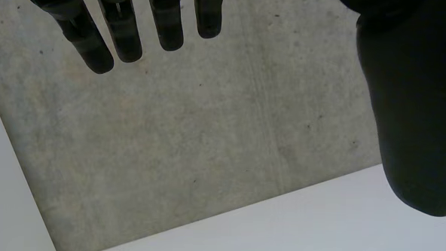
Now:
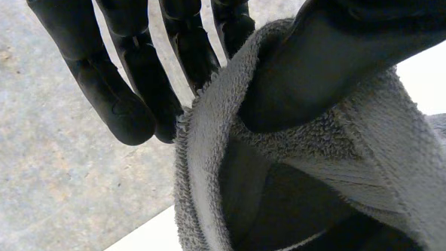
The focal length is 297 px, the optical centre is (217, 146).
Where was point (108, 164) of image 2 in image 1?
[191, 162]
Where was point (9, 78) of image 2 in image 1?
[138, 75]
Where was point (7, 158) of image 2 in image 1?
[119, 137]
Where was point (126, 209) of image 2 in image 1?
[194, 202]
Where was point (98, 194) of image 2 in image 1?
[176, 184]
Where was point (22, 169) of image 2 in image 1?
[127, 148]
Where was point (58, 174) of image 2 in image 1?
[151, 160]
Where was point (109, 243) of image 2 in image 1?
[173, 226]
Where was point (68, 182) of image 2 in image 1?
[157, 168]
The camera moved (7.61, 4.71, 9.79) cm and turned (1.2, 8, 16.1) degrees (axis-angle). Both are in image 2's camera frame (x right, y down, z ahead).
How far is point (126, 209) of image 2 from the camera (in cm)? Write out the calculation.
Same point in image 1: (194, 202)
Lens distortion: small
Without the rotation = (194, 202) rotated by (-1.2, -8, -16.1) degrees = (170, 220)
Parallax in x = 170 - 126 = 44 px
Pixels from centre = 170 - 217 = -47 px
Depth = (focal length * move right - pixels from centre * move ahead) / parallax = (297 * 7.61 - (-47) * 9.79) / 44 = (2260.17 - (-460.13)) / 44 = 2720.3 / 44 = 61.8 cm
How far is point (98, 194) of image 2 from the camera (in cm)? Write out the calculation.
Same point in image 1: (176, 184)
Lens distortion: small
Without the rotation = (176, 184) rotated by (-1.2, -8, -16.1) degrees = (147, 207)
Parallax in x = 147 - 98 = 49 px
Pixels from centre = 147 - 217 = -70 px
Depth = (focal length * move right - pixels from centre * move ahead) / parallax = (297 * 7.61 - (-70) * 9.79) / 49 = (2260.17 - (-685.3)) / 49 = 2945.47 / 49 = 60.1 cm
